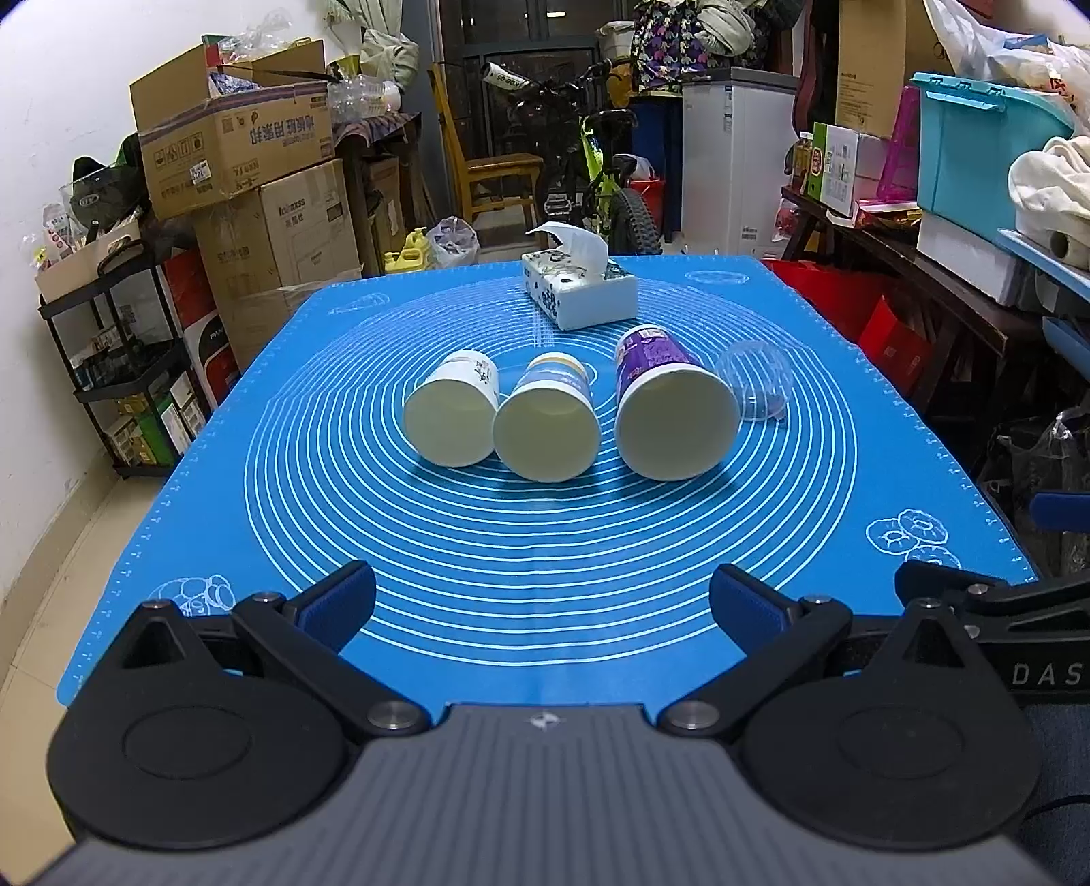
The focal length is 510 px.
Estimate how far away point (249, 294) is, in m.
1.035
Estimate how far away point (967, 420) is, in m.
0.679
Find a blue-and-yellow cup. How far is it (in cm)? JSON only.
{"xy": [548, 423], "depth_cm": 31.8}
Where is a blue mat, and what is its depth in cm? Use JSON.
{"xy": [545, 545], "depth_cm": 29.9}
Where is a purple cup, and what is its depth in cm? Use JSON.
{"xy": [672, 408], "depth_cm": 30.6}
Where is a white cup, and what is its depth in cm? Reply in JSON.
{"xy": [452, 416], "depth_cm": 33.7}
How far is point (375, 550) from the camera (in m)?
0.303
